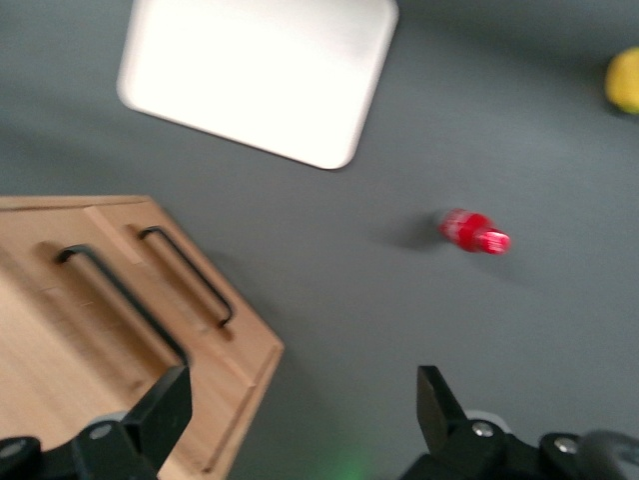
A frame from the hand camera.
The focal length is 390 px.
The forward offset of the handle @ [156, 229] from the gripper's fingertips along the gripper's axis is 38 centimetres.
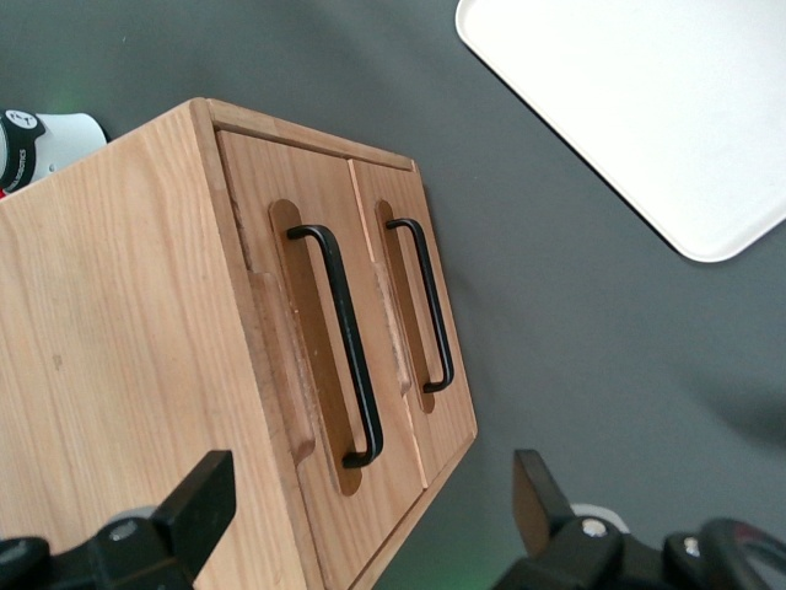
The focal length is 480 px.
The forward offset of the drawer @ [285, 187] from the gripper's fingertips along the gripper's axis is 19 centimetres.
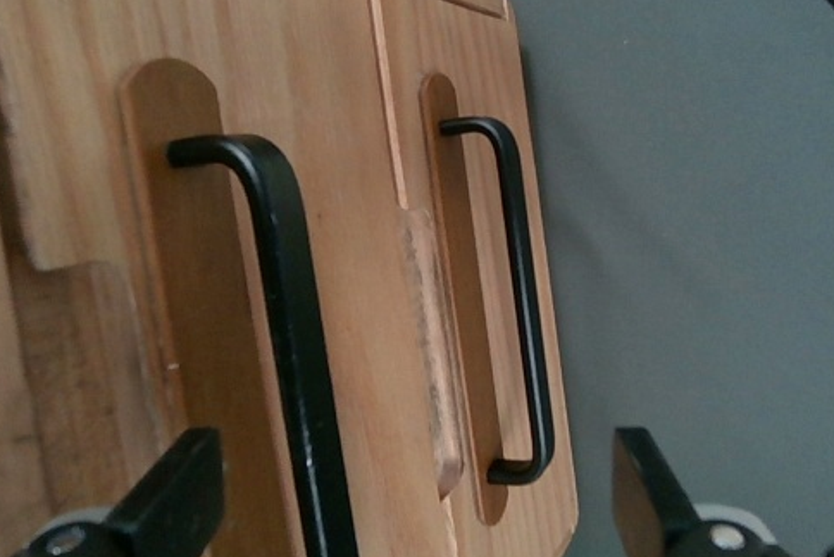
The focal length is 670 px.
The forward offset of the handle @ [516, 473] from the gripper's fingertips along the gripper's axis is 14 centimetres.
